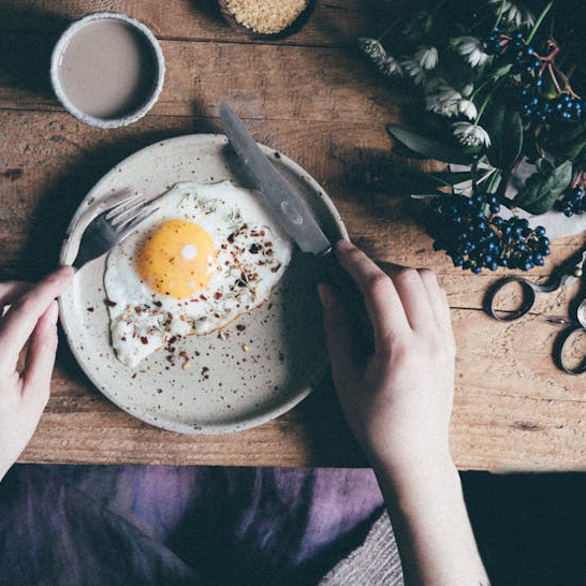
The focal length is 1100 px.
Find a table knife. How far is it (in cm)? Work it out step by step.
Position in the image: (292, 214)
Opposite edges: (220, 106), (369, 351)
Apparent size = √((369 − 220)² + (351 − 106)²) = 287 px
Actual size ≈ 21.0 cm
Distance = focal length × actual size ÷ apparent size = 1100 × 21.0 ÷ 287 = 80.5 cm
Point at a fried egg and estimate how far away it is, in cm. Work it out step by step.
Position in the image: (192, 267)
Opposite edges: (110, 333), (265, 209)
Apparent size = √((265 − 110)² + (333 − 209)²) = 198 px
Actual size ≈ 14.9 cm
Distance = focal length × actual size ÷ apparent size = 1100 × 14.9 ÷ 198 = 82.8 cm
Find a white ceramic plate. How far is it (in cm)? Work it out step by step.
Position in the image: (221, 359)
Opposite edges: (149, 145), (239, 428)
Apparent size = √((239 − 149)² + (428 − 145)²) = 297 px
Actual size ≈ 22.1 cm
Distance = focal length × actual size ÷ apparent size = 1100 × 22.1 ÷ 297 = 81.9 cm
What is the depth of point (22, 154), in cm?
81.9
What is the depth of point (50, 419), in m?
0.815
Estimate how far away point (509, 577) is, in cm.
101.6
